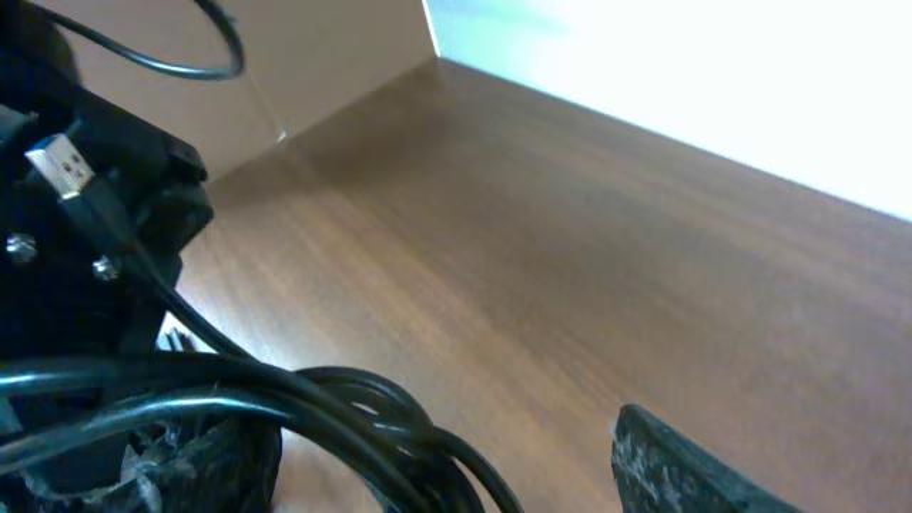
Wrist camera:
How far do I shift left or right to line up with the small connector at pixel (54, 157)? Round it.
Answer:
Estimate: 11 centimeters to the left.
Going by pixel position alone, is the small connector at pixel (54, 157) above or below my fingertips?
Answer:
In the shot, the small connector at pixel (54, 157) is above the fingertips.
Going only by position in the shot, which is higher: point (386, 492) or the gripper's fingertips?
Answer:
In the shot, the gripper's fingertips appear higher than point (386, 492).
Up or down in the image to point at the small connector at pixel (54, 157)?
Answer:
Up in the wrist-cam view.
